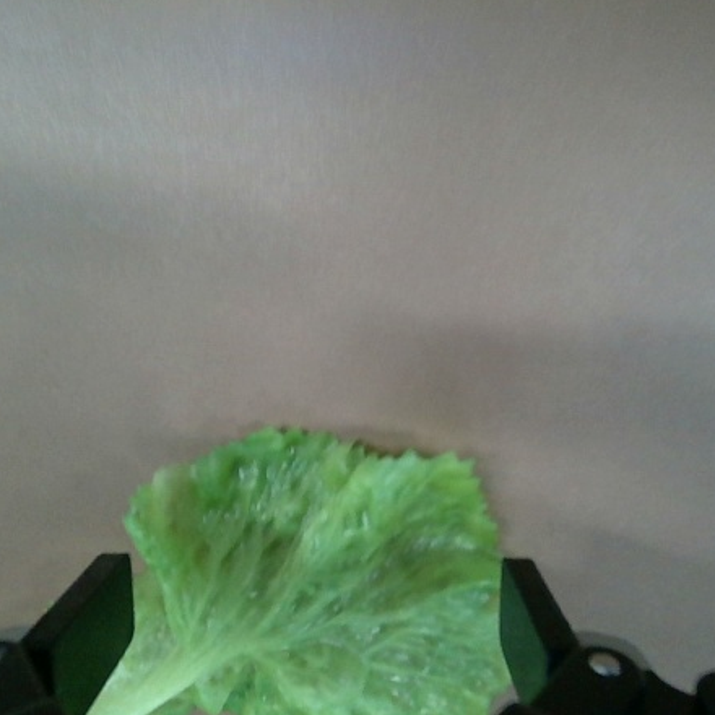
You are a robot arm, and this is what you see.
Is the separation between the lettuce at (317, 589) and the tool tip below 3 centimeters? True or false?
true
